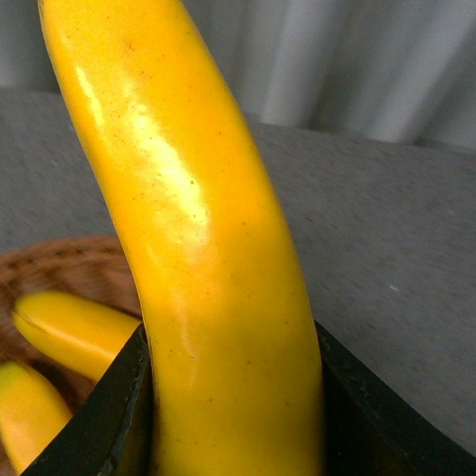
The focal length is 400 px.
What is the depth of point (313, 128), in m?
0.40
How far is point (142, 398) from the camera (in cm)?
7.6
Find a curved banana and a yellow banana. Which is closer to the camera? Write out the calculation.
Curved banana: pixel (81, 332), depth ≈ 21.1 cm
Yellow banana: pixel (167, 141), depth ≈ 7.5 cm
Compare the depths: 7.5 < 21.1
Closer: yellow banana
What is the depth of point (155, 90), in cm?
7.6
